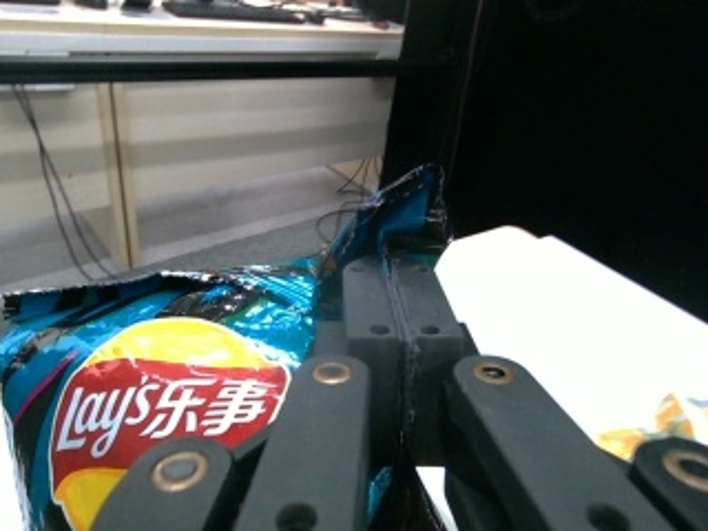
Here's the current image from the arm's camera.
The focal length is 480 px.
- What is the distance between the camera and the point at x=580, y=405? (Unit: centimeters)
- Approximately 43cm.
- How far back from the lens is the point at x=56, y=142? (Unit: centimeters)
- I'd say 122cm.
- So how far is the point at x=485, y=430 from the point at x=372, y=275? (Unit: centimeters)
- 5cm
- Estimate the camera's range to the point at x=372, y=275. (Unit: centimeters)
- 11cm from the camera.
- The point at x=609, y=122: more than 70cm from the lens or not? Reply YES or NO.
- YES
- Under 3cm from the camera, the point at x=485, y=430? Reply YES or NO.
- NO
